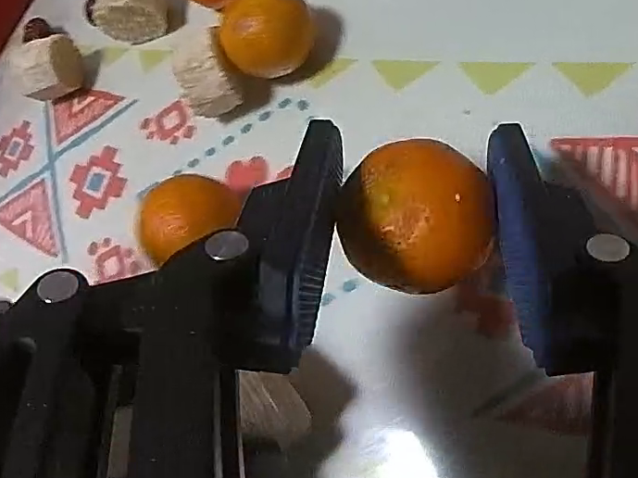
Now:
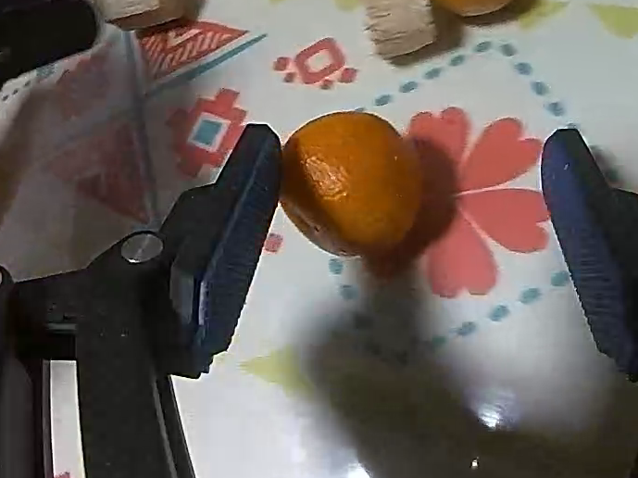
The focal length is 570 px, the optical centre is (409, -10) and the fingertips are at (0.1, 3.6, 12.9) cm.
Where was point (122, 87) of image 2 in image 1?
[41, 148]
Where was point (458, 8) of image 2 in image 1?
[259, 73]
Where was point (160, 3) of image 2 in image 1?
[58, 79]
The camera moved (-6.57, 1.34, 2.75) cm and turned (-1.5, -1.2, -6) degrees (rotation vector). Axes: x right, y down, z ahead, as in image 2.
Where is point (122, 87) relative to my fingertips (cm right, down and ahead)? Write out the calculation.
Same point in image 1: (41, 148)
Lens distortion: too large to triangulate
Depth by eye ≈ 20.4 cm
Right of the camera ≈ -11.4 cm
Down from the camera ≈ 3.9 cm
Offset = (right, down, depth) - fingertips = (-11.4, 3.9, 20.4) - (0.1, 3.6, 12.9) = (-11.5, 0.3, 7.5) cm
Between the fingers? no
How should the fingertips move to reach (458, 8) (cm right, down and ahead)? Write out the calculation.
Same point in image 1: (259, 73)
Lens distortion: small
With the camera's turn undone = (259, 73) rotated by (1.5, 1.2, 6) degrees = (265, 42)
Disparity in x = 265 - 458 = -193 px
Pixels from centre = 265 - 409 = -144 px
Depth = (focal length × move right - pixels from centre × move ahead) / disparity = (570 × (-6.57) - (-144) × 2.75) / (-193) = (-3744.9 - (-396)) / (-193) = -3348.9 / (-193) = 17.4 cm
Right of the camera = (x - centre x) × depth / focal length = (458 - 409) × 17.4 / 570 = 1.5 cm
Down from the camera = (y - centre y) × depth / focal length = (8 - (-10)) × 17.4 / 570 = 0.5 cm
Offset = (right, down, depth) - fingertips = (1.5, 0.5, 17.4) - (0.1, 3.6, 12.9) = (1.4, -3.1, 4.5) cm
Between the fingers? no
